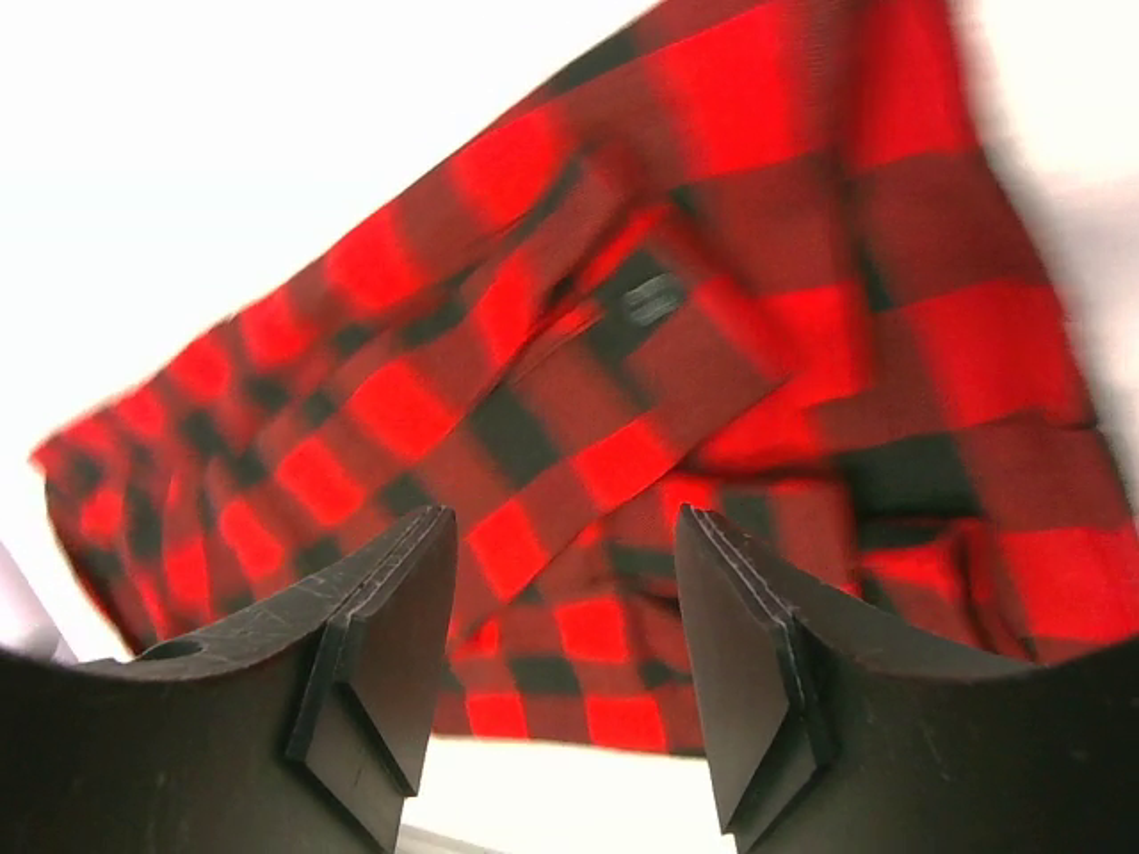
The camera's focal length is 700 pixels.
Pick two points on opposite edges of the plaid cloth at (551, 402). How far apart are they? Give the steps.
Real size ≈ 26.5 cm
Edges: (464, 146), (671, 751)
Size in pixels = √((671 − 464)² + (751 − 146)²) = 639 px
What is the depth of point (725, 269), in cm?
21.7
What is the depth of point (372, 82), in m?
0.27
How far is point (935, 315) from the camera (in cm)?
19.5
